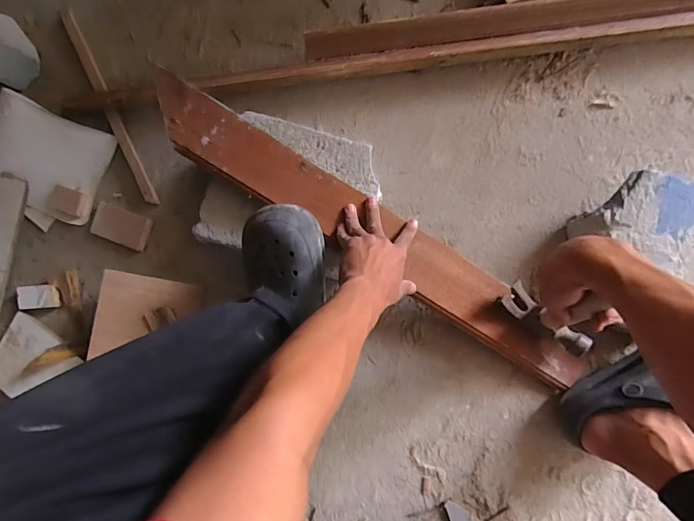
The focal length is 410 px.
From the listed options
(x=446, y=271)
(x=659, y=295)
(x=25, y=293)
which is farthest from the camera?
(x=25, y=293)

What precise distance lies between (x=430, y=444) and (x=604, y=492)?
256mm

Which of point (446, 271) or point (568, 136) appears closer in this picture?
point (446, 271)

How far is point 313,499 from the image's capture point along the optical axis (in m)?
0.623

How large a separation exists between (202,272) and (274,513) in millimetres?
518

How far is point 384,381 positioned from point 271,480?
449 millimetres

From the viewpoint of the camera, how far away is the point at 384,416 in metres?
0.637

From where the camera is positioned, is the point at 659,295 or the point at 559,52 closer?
the point at 659,295

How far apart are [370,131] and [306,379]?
1.653 ft

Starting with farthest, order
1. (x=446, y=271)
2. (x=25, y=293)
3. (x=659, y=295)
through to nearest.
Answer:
(x=25, y=293) → (x=446, y=271) → (x=659, y=295)

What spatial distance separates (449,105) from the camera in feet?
2.227

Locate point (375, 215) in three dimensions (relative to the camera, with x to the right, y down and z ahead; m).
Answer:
(0.037, -0.059, 0.573)

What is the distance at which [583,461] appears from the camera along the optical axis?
0.615 meters

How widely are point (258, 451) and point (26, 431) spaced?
12.8 centimetres

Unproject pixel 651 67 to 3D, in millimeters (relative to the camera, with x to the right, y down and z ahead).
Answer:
(438, -275, 665)

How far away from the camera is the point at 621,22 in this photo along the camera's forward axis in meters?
0.650

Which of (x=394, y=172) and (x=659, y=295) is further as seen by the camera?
(x=394, y=172)

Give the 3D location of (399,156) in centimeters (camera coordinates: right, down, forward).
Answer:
(7.9, -16.2, 67.2)

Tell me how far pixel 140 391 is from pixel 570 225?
2.007 feet

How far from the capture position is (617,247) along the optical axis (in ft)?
1.200

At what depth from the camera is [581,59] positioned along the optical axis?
670 mm

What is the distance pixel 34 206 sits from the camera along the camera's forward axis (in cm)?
67.2

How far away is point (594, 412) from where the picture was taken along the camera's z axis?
0.563 metres
